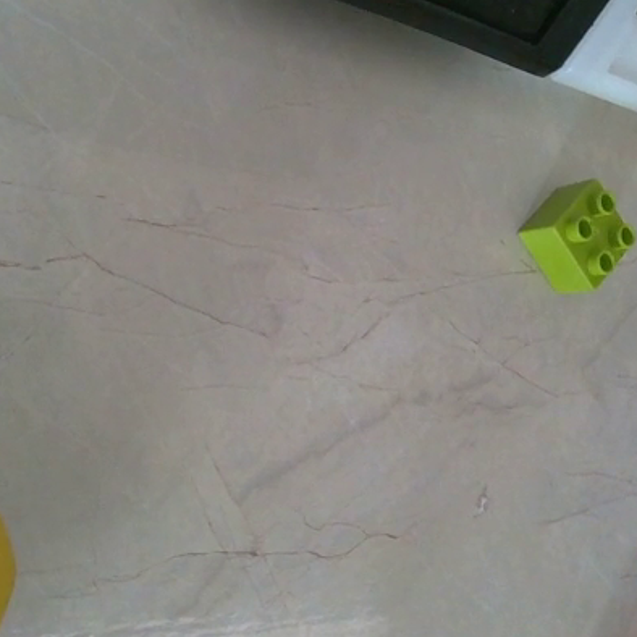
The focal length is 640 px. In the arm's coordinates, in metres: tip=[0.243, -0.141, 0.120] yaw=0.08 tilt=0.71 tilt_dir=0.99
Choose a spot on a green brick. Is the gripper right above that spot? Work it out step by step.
Green brick: at (579, 238)
Where the gripper would land: (157, 453)
Error right in the picture ≈ 0.145 m
Error up in the picture ≈ 0.070 m
Picture right, in the arm's axes = (cos(yaw), sin(yaw)) = (cos(0.08), sin(0.08)) = (0.997, 0.080)
Picture up, in the arm's axes = (-sin(yaw), cos(yaw)) = (-0.080, 0.997)
Move = error right × picture right + error up × picture up = 0.145 × (0.997, 0.080) + 0.070 × (-0.080, 0.997) = (0.139, 0.081) m
New position = tip + move = (0.243, -0.141) + (0.139, 0.081) = (0.382, -0.060) m
Distance to move = √(0.139² + 0.081²) = 0.161 m
Lined up (within 0.02 m)? 0.161 ≥ 0.02, so no
